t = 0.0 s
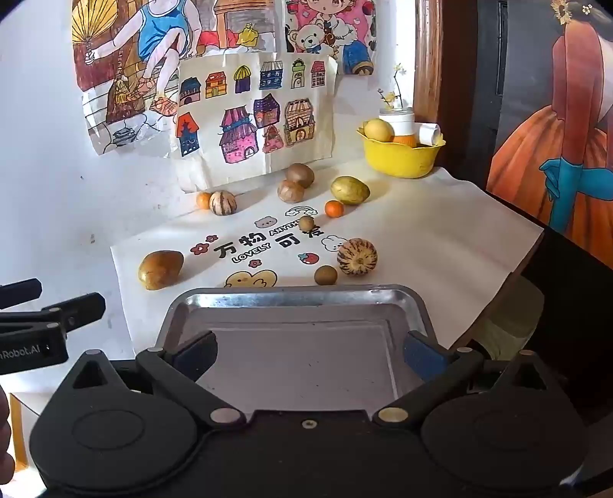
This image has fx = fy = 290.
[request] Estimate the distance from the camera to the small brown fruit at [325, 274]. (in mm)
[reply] approx. 370 mm
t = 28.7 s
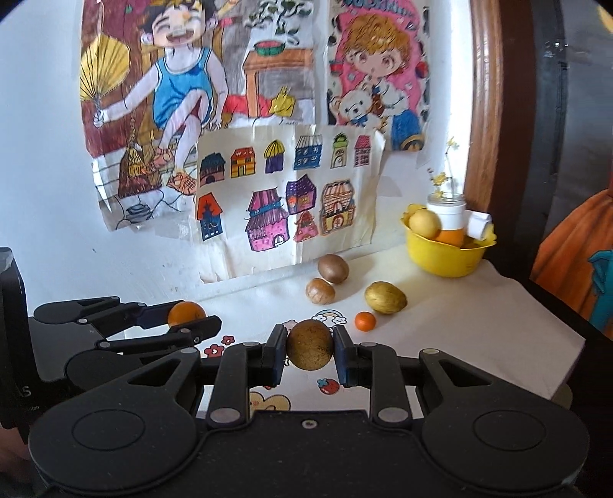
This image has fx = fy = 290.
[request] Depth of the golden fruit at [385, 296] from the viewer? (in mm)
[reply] approx. 455 mm
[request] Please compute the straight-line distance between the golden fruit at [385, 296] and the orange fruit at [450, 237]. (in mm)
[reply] approx. 200 mm
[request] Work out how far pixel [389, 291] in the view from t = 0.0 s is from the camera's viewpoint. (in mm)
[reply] approx. 339 mm
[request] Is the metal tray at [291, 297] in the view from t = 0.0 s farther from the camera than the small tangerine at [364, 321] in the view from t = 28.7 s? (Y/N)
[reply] N
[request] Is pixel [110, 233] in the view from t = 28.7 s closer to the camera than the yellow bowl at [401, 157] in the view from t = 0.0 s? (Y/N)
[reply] Y
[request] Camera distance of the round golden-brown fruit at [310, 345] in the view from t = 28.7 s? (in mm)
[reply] approx. 129 mm
